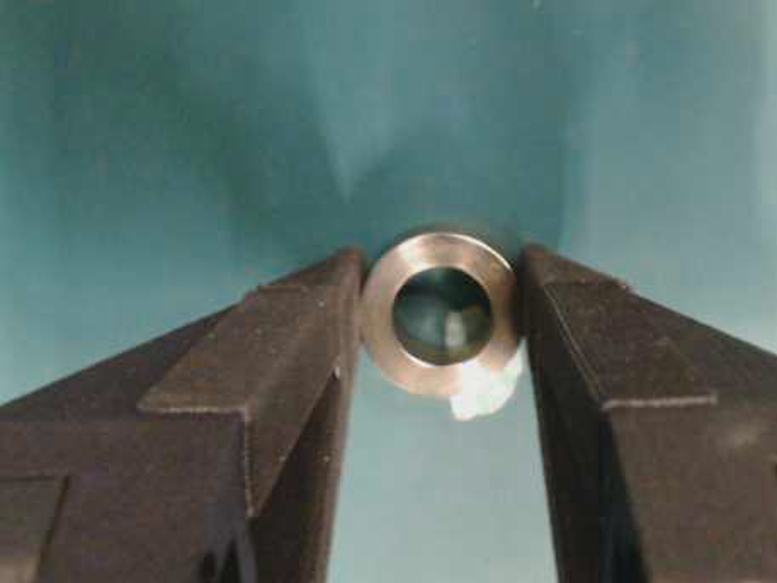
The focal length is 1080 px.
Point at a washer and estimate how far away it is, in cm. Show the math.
Location: (441, 310)
Opposite edges: (441, 230), (441, 395)
Size in pixels = 395 − 230 = 165 px
Real size ≈ 2.5 cm
Distance from the camera = focal length × real size / size in pixels = 1080 × 2.5 / 165 = 16.4 cm
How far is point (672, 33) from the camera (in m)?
0.16
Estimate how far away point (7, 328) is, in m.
0.17
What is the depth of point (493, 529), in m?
0.18
